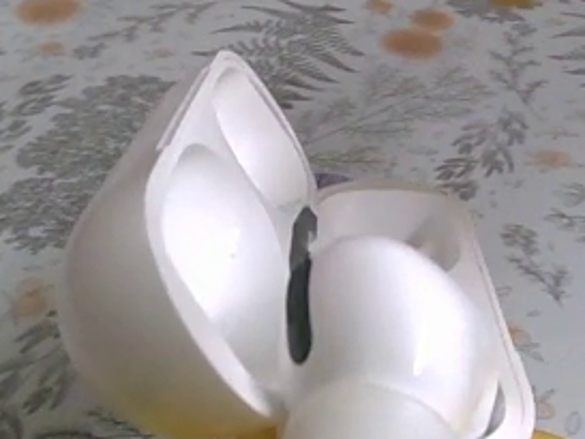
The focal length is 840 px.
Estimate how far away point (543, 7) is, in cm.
62.0
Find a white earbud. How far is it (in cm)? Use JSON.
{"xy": [391, 390], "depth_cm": 5.5}
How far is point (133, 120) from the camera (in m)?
0.45
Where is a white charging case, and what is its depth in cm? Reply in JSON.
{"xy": [176, 255], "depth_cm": 5.9}
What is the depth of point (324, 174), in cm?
42.3
